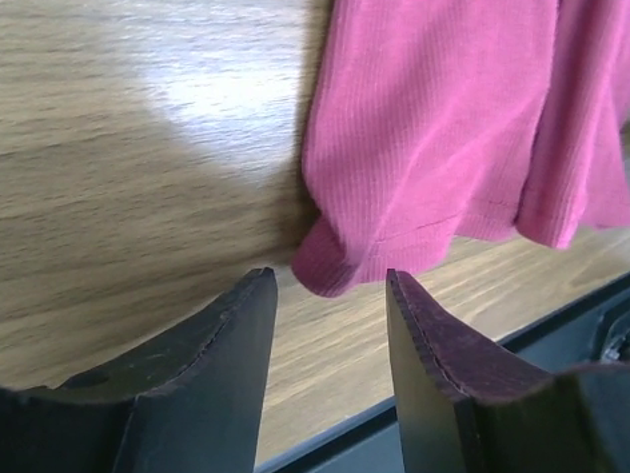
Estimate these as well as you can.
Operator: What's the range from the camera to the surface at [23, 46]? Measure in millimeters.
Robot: 101 mm.
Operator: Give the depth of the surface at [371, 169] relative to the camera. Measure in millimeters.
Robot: 147 mm.
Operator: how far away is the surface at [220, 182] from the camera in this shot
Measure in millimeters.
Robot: 139 mm.
